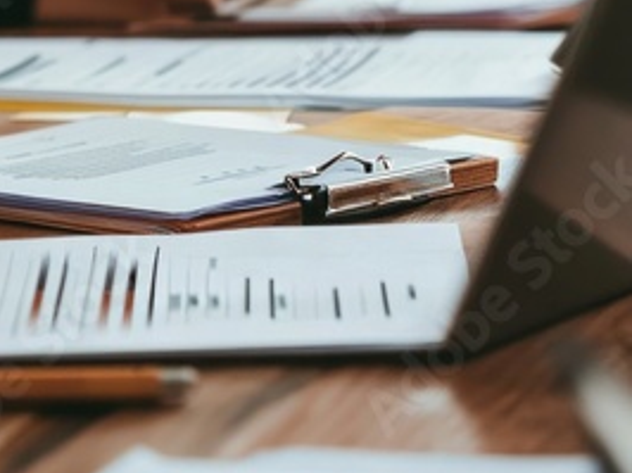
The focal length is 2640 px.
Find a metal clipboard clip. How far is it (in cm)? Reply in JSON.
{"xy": [364, 186], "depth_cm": 94.7}
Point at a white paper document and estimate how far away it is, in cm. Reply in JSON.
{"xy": [229, 70], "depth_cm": 114.9}
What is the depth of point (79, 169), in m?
0.99
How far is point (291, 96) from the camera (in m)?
1.10
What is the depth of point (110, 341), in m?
0.86
